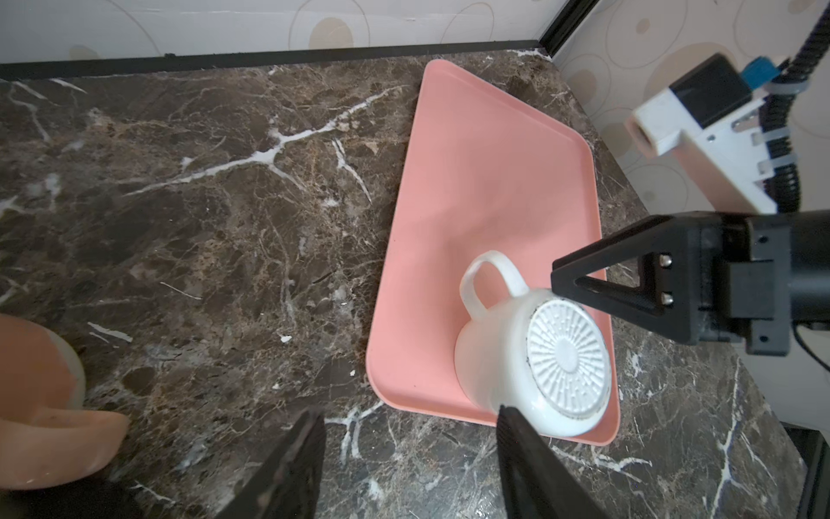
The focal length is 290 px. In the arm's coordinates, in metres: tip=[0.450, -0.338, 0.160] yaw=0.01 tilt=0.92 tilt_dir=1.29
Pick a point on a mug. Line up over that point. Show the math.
Mug: pixel (530, 360)
Where the gripper would land: (341, 408)
Offset right in the image ≈ 0.099 m
Offset up in the image ≈ 0.026 m
Image right, in the arm's axes = (cos(yaw), sin(yaw)) = (cos(0.01), sin(0.01)) = (1.000, 0.010)
Image up, in the arm's axes = (-sin(yaw), cos(yaw)) = (-0.010, 1.000)
Move = offset right × image right + offset up × image up = 0.099 × (1.000, 0.010) + 0.026 × (-0.010, 1.000) = (0.099, 0.027) m
Target = tip + move = (0.450, -0.338) + (0.099, 0.027) = (0.549, -0.311) m
Length of the move = √(0.099² + 0.027²) = 0.103 m
Lined up to begin with (within 0.02 m)? 0.103 ≥ 0.02, so no
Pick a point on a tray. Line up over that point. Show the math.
Tray: pixel (472, 179)
Where the gripper would land: (341, 408)
Offset right in the image ≈ 0.128 m
Offset up in the image ≈ 0.220 m
Image right, in the arm's axes = (cos(yaw), sin(yaw)) = (cos(0.01), sin(0.01)) = (1.000, 0.010)
Image up, in the arm's axes = (-sin(yaw), cos(yaw)) = (-0.010, 1.000)
Move = offset right × image right + offset up × image up = 0.128 × (1.000, 0.010) + 0.220 × (-0.010, 1.000) = (0.126, 0.221) m
Target = tip + move = (0.450, -0.338) + (0.126, 0.221) = (0.576, -0.117) m
Length of the move = √(0.126² + 0.221²) = 0.254 m
Lined up to begin with (within 0.02 m)? 0.254 ≥ 0.02, so no
